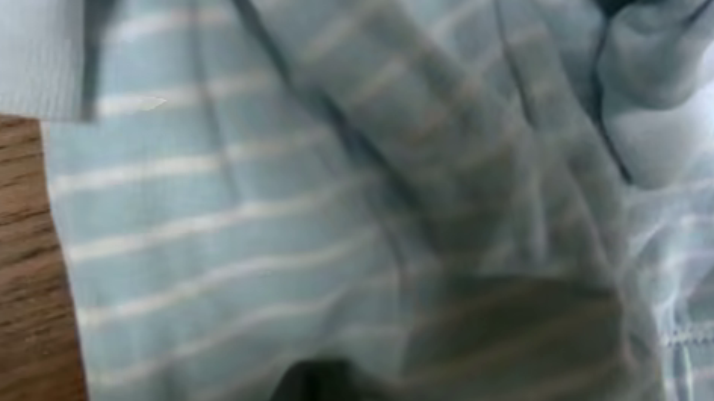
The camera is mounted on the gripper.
What depth would a depth sensor at the camera report for the surface at column 549, row 74 in inches? -> The surface at column 549, row 74 has a depth from the camera of 4.0 inches.
Can you estimate how far the surface at column 549, row 74 is from the surface at column 347, row 47 in inches? -> In the real scene, the surface at column 347, row 47 and the surface at column 549, row 74 are separated by 1.7 inches, point to point.
How far from the camera would you say the surface at column 347, row 47 is in inches? -> Seen from the camera, the surface at column 347, row 47 lies at a depth of 3.3 inches.
What's the distance from my viewpoint to the surface at column 534, row 74 in inches? -> Relative to the camera, the surface at column 534, row 74 sits at a depth of 3.9 inches.
Depth to the surface at column 21, row 362, please. (in inches) -> In this image, the depth of the surface at column 21, row 362 is roughly 3.0 inches.
I want to know how far the surface at column 394, row 188 is from the camera. (in inches) -> From where the picture was taken, the surface at column 394, row 188 is about 3.7 inches away.
Work out how far the surface at column 424, row 212 is from the camera's viewpoint. (in inches) -> The surface at column 424, row 212 lies at roughly 3.7 inches from the camera.
